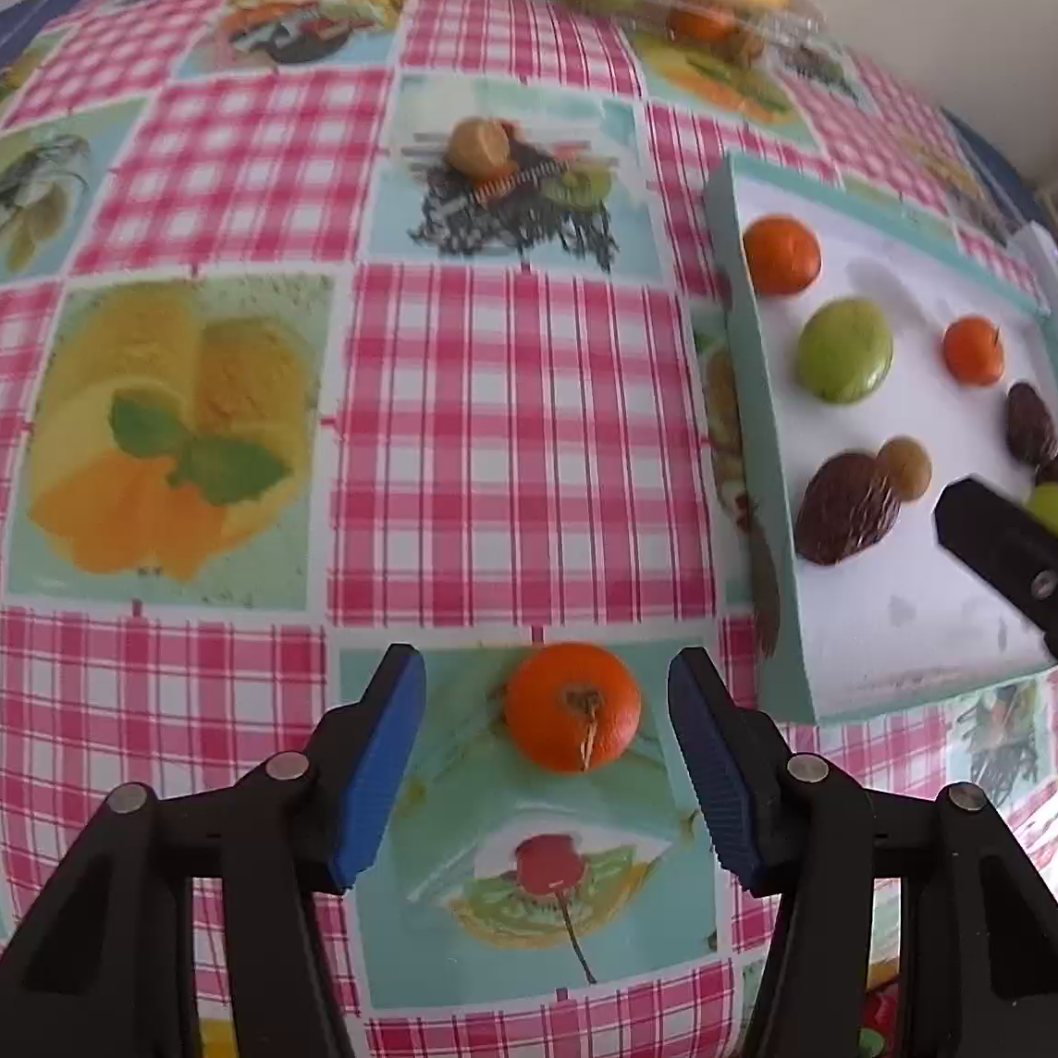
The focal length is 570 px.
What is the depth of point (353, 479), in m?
0.163
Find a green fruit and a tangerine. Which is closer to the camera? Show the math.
Green fruit: pixel (847, 338), depth ≈ 18.1 cm
Tangerine: pixel (570, 701), depth ≈ 13.4 cm
Comparison: 13.4 < 18.1
Closer to the camera: tangerine
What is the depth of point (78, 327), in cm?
14.8
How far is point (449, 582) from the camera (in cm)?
16.3
